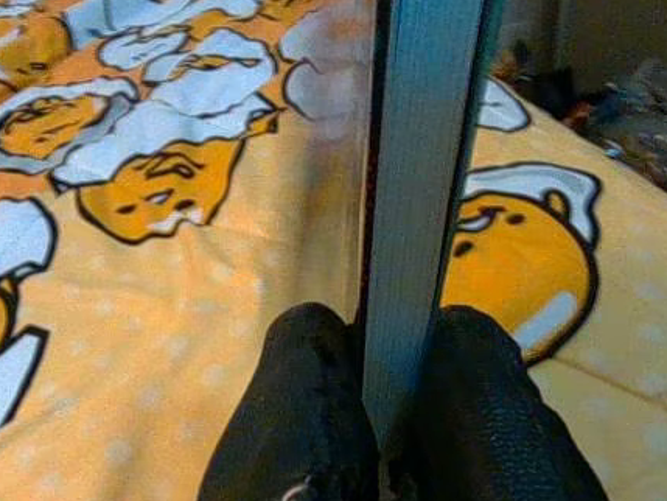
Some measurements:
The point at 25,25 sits 88cm from the camera.
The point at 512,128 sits 46cm from the camera.
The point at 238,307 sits 33cm from the camera.
